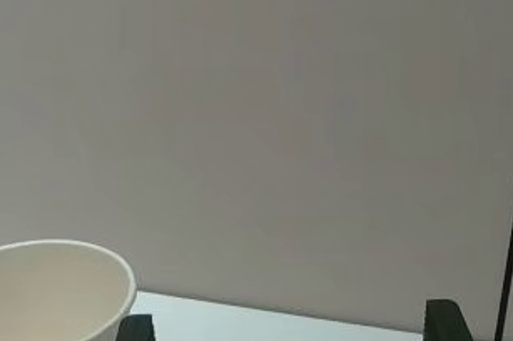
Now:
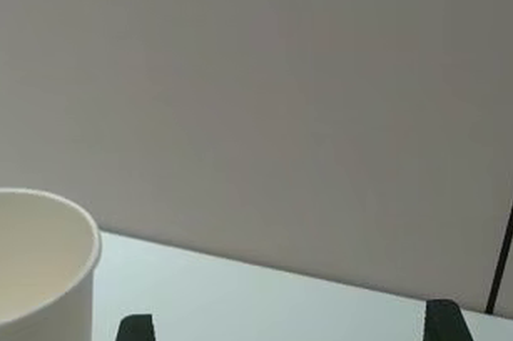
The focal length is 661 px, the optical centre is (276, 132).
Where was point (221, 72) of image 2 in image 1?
[231, 128]
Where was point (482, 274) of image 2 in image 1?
[488, 307]
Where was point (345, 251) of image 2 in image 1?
[355, 292]
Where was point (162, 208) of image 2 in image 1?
[180, 261]
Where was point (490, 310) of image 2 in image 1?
out of view
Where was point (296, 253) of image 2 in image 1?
[309, 297]
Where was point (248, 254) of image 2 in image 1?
[263, 302]
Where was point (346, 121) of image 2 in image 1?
[349, 166]
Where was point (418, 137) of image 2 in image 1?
[417, 178]
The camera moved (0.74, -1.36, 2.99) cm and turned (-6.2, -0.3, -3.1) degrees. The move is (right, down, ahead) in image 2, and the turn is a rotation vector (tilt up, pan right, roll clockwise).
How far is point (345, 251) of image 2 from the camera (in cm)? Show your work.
Same point in image 1: (355, 292)
Lens distortion: small
Without the rotation = (355, 292) rotated by (6.2, 0.3, 3.1) degrees = (350, 222)
Parallax in y = 222 − 251 = -29 px
Pixels from centre = 222 − 132 = 90 px
Depth = (focal length × move down − pixels from centre × move ahead) / parallax = (661 × (-1.36) − 90 × 2.99) / (-29) = (-898.96 − 269.1) / (-29) = -1168.06 / (-29) = 40.3 cm
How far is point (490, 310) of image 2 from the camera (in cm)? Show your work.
Same point in image 1: out of view, so can't triangulate
Depth by eye ≈ 39.6 cm
